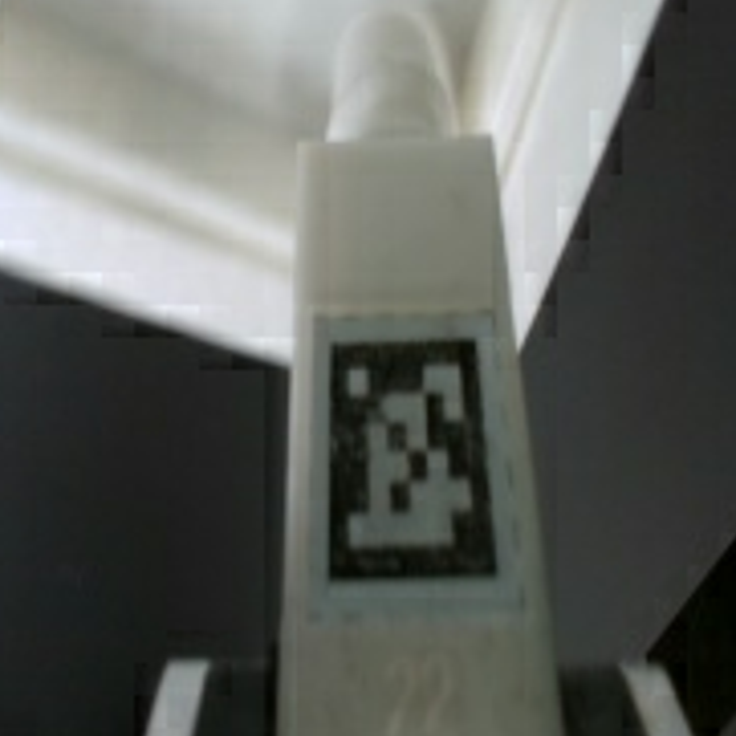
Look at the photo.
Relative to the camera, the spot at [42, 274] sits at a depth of 17.6 cm.
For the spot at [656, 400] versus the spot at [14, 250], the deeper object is the spot at [656, 400].
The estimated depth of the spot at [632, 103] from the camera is 19.2 cm.
